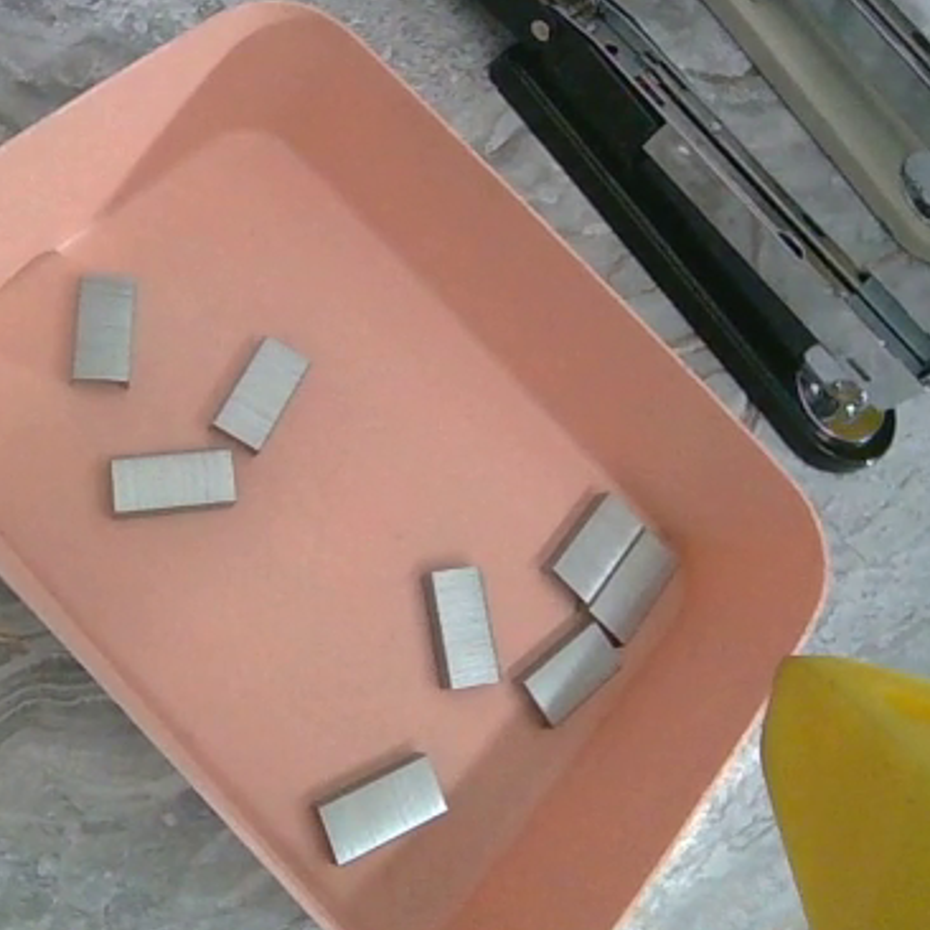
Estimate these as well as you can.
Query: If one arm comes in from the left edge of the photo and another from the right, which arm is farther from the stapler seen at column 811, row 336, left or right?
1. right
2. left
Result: 2.
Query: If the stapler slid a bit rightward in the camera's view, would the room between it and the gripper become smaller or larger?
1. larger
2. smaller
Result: 1.
